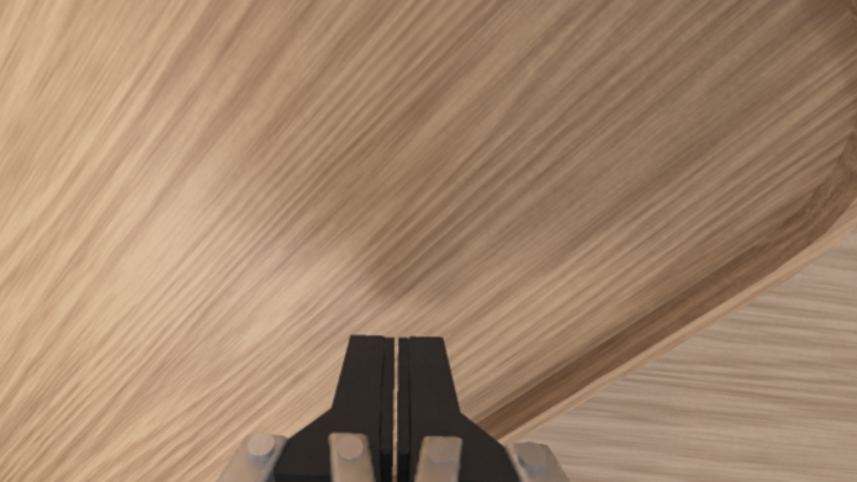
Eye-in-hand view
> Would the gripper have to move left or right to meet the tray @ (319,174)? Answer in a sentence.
The lateral correction needed for the tray @ (319,174) is to the left.
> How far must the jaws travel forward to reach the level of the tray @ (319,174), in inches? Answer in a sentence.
Moving straight along its axis, the tool tip reaches the level of the tray @ (319,174) after 0.7 in.
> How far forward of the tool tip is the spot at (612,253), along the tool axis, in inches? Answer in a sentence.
The fingertips would come level with the spot at (612,253) after a forward move of 0.9 in.
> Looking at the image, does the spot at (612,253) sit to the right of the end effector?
yes
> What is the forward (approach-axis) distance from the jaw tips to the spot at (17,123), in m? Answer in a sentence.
The gripper's remaining advance to be level with the spot at (17,123) is 0.014 m.
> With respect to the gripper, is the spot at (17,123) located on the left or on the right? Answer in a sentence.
Aligning the TCP with the spot at (17,123) requires a shift to the left.
